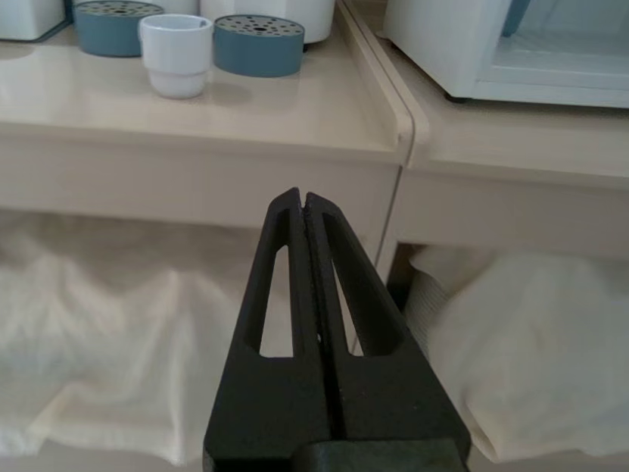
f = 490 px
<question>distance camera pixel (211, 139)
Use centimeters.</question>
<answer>45.7</answer>
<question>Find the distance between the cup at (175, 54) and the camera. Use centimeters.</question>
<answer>48.7</answer>
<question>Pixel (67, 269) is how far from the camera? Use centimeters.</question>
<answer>68.9</answer>
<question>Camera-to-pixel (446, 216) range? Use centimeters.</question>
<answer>52.8</answer>
